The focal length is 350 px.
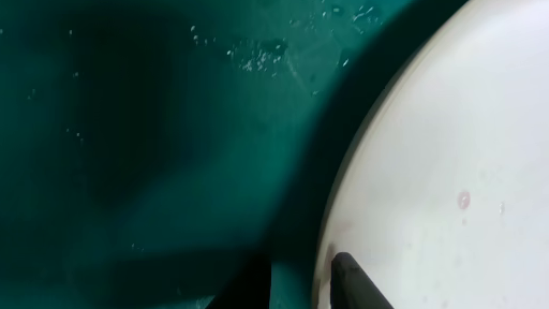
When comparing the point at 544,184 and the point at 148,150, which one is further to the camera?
the point at 544,184

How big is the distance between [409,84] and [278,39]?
36 millimetres

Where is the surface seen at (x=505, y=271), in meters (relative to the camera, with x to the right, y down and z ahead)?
(0.080, 0.041, 0.114)

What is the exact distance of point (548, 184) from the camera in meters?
0.109

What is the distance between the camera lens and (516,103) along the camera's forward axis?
0.098 metres

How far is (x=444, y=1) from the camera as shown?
9.0 centimetres

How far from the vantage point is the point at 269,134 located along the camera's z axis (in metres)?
0.091

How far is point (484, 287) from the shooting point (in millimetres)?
113

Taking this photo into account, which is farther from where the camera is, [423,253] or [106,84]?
[423,253]

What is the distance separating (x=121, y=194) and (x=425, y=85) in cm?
8.3

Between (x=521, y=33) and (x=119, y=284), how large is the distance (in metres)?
0.130

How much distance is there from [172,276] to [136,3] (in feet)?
0.223

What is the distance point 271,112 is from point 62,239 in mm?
59

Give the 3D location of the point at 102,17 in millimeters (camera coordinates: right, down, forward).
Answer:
(-37, -30, 78)

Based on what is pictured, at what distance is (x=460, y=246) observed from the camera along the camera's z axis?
0.106 m

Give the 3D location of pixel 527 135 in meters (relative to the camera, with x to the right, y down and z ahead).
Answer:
(0.079, -0.006, 0.102)

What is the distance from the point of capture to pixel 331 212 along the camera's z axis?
94 millimetres

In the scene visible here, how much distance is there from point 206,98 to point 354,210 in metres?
0.049

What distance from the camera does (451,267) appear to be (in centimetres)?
10.7

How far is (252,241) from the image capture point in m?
0.097

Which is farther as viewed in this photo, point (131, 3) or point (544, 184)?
point (544, 184)
